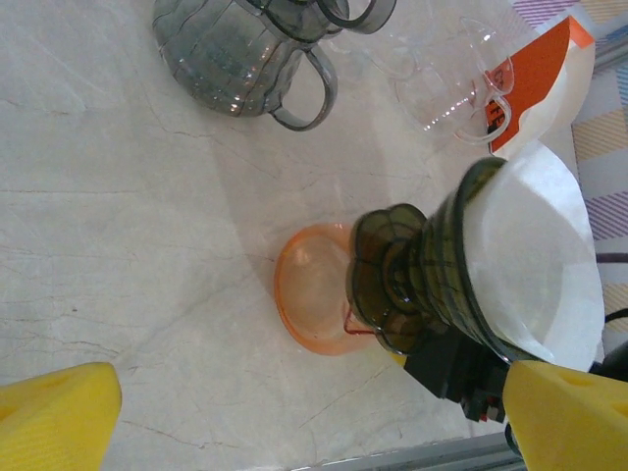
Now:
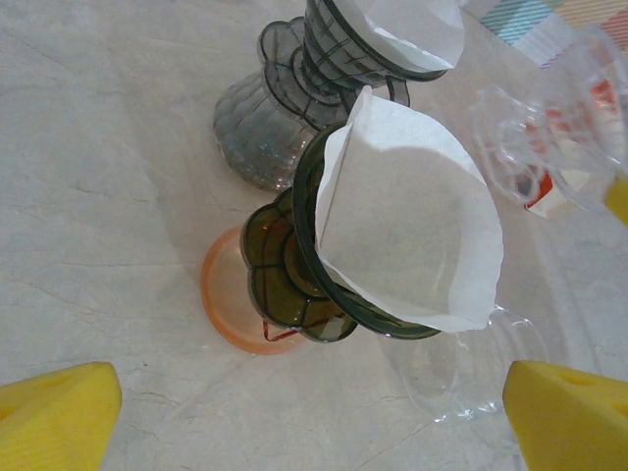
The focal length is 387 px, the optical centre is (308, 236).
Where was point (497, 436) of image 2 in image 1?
hidden
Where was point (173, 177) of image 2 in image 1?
[103, 87]
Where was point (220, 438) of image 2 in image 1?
[168, 388]
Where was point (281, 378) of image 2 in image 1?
[237, 323]
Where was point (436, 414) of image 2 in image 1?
hidden
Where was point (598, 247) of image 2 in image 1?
hidden
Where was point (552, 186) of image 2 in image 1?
[520, 130]
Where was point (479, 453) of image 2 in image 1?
hidden
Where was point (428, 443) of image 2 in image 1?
[389, 385]
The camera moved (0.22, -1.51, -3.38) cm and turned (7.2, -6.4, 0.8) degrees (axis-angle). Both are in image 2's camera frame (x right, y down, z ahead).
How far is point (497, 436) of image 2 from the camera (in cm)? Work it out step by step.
Match in image 1: hidden, so can't triangulate
Depth ≈ 39.5 cm
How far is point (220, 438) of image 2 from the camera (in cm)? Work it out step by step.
Match in image 1: (168, 388)
Lens distortion: small
Without the rotation = (168, 388) rotated by (-7.2, 6.4, -0.8) degrees = (211, 443)
Parallax in x = 211 − 220 = -9 px, too small to triangulate
Depth ≈ 26.3 cm
